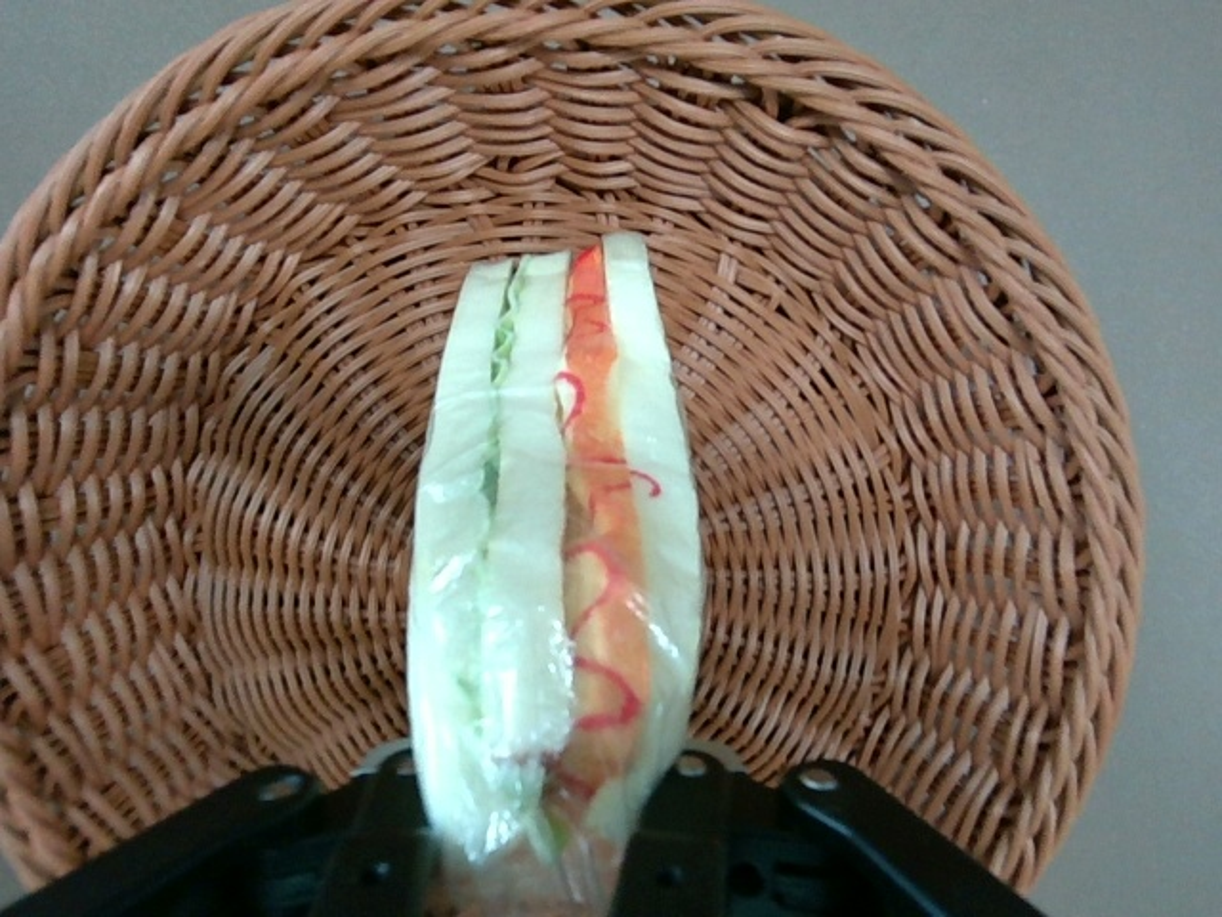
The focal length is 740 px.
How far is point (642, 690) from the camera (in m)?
0.123
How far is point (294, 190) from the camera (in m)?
0.185
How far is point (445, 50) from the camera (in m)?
0.166
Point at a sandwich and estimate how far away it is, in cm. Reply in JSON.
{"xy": [556, 612], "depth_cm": 12.6}
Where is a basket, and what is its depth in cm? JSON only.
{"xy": [917, 383], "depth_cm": 20.4}
